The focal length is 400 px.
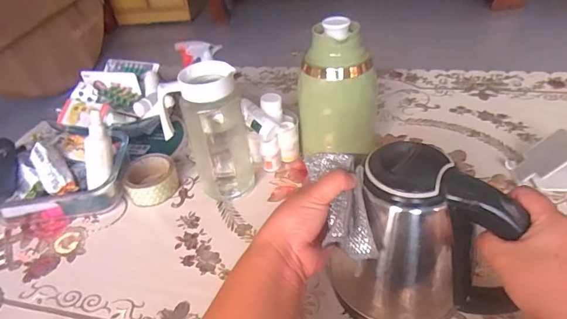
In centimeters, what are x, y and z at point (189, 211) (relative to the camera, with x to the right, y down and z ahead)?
(-14.7, 8.2, 61.9)

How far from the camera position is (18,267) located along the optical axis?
1.841 feet

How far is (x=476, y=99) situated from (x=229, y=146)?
522 millimetres

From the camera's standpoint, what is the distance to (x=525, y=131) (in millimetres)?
704

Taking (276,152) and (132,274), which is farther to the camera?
(276,152)

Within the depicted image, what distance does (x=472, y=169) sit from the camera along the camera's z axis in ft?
2.10

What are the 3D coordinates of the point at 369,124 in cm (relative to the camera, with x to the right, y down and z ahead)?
(14.1, -5.7, 64.8)

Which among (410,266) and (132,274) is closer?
(410,266)

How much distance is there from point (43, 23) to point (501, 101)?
2087mm

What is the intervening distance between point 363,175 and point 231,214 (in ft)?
0.93

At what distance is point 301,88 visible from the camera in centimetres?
63.3

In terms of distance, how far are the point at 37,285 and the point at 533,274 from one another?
0.58 meters

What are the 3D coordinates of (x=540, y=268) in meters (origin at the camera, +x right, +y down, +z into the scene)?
(0.201, 0.085, 0.310)

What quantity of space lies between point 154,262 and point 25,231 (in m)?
0.24

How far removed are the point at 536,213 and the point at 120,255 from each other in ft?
1.65

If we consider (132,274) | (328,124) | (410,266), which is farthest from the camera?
(328,124)

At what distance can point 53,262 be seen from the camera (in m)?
0.56

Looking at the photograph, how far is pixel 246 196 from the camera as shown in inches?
25.02

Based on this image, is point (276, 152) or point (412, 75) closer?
point (276, 152)

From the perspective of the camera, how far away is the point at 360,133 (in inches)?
25.81

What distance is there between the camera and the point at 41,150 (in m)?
0.59

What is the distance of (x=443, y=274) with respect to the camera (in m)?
0.41

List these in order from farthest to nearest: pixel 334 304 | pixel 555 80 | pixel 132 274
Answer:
pixel 555 80, pixel 132 274, pixel 334 304
